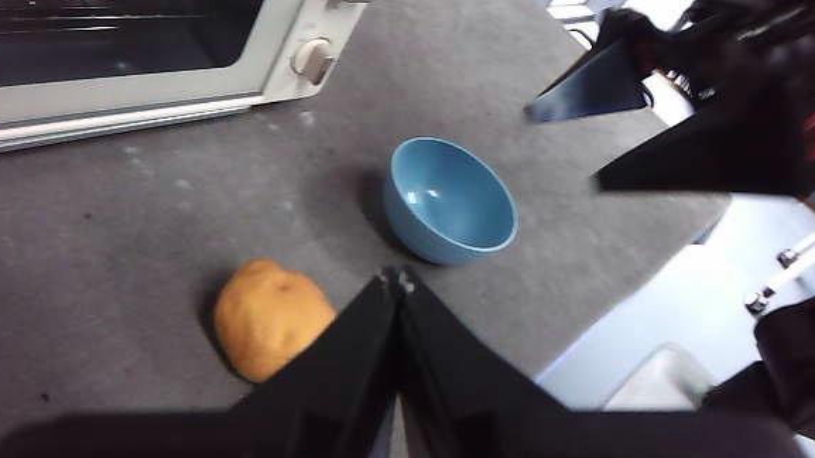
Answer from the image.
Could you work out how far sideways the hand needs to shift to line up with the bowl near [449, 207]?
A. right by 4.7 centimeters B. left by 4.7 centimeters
A

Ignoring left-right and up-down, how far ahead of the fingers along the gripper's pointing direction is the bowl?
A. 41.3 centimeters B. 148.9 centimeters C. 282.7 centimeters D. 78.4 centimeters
A

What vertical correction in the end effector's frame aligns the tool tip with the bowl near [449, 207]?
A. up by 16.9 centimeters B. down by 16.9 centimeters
B

